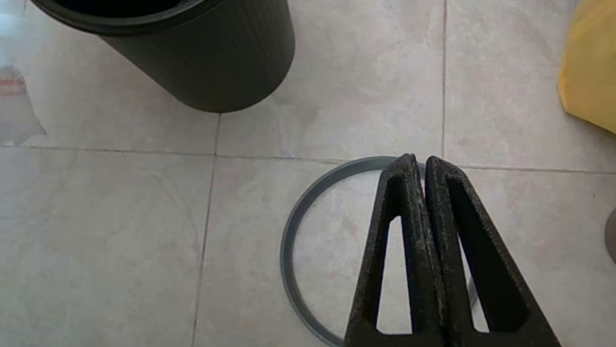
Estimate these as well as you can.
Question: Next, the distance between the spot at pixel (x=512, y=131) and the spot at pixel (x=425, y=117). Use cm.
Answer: 11.7 cm

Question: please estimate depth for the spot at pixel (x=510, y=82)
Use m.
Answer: 0.680 m

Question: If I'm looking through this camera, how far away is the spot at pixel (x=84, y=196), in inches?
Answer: 28.8 in

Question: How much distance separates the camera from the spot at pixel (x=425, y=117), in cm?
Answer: 68.7 cm

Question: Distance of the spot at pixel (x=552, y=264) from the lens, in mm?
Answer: 617 mm

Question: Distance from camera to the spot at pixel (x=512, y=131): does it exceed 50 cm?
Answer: yes

